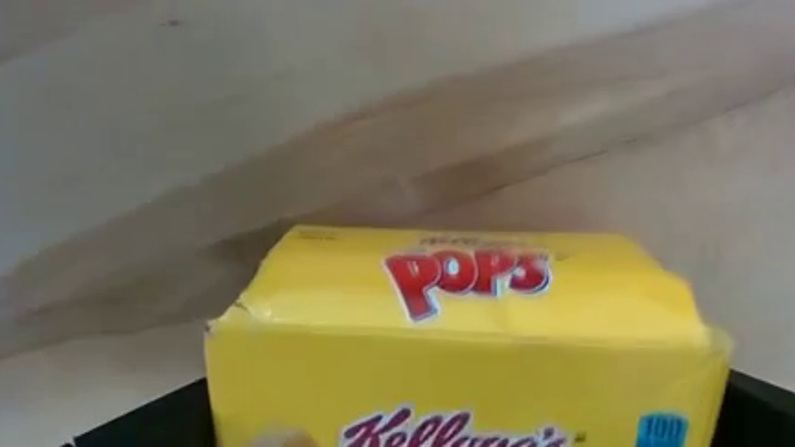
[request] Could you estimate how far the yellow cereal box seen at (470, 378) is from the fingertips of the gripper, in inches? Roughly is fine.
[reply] Approximately 1 in
